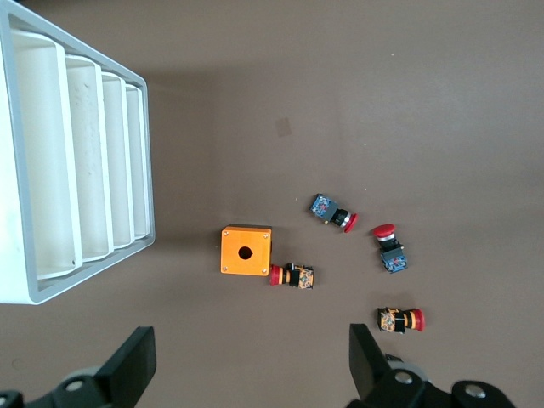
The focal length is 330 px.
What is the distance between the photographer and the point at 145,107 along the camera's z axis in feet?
1.83

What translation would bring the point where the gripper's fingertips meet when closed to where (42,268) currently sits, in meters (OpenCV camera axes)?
(-0.248, 0.005, 0.199)

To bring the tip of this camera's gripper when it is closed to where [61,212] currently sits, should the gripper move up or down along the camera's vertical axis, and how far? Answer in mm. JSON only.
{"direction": "up", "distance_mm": 57}

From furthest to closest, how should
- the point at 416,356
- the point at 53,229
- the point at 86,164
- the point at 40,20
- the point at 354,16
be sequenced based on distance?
the point at 416,356 > the point at 354,16 > the point at 86,164 > the point at 53,229 > the point at 40,20

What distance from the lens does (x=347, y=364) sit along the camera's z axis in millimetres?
607

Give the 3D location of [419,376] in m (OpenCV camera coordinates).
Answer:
(0.047, 0.055, 0.106)

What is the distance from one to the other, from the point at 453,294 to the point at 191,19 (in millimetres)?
656

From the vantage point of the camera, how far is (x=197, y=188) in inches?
22.84

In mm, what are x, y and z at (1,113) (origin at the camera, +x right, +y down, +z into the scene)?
(-243, -84, 291)

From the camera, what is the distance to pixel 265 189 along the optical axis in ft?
1.89

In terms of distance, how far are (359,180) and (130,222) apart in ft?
1.23

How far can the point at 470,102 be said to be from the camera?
54.1 cm

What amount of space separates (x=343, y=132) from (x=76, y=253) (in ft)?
1.41

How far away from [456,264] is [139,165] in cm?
57.0

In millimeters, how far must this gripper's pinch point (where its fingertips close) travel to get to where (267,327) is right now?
469

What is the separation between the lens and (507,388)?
1.963 feet

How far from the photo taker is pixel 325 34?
1.767ft

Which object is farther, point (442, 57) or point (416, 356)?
point (416, 356)

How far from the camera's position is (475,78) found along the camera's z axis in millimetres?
536

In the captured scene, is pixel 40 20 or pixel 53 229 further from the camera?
pixel 53 229

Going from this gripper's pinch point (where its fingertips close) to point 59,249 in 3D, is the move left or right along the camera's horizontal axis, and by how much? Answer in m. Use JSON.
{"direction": "left", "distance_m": 0.233}

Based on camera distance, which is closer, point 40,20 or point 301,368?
point 40,20

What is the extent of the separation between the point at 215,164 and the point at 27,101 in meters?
0.28

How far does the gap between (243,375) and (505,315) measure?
19.20 inches

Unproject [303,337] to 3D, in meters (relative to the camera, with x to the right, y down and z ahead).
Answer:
(0.054, 0.239, 0.604)

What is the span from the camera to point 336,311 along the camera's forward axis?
59.5 cm

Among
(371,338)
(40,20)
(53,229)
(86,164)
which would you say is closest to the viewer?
(371,338)
